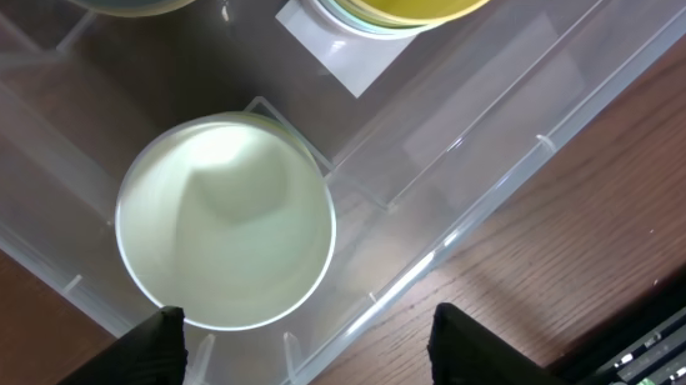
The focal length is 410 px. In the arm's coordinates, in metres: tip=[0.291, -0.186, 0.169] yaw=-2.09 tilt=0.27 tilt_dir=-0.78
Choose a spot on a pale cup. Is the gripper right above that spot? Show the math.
Pale cup: at (224, 221)
Where the gripper would land: (284, 239)
Error right in the image ~ -0.024 m
Error up in the image ~ 0.005 m
Image right, in the arm's axes = (cos(yaw), sin(yaw)) = (cos(-2.09), sin(-2.09)) = (-0.496, -0.868)
Image up, in the arm's axes = (-sin(yaw), cos(yaw)) = (0.868, -0.496)
Move = error right * image right + error up * image up = -0.024 * (-0.496, -0.868) + 0.005 * (0.868, -0.496) = (0.016, 0.018) m
Goal = tip + move = (0.291, -0.186) + (0.016, 0.018) = (0.307, -0.168) m
Distance to move = sqrt(0.016**2 + 0.018**2) = 0.024 m
Lined up (within 0.02 m)? 0.024 >= 0.02, so no
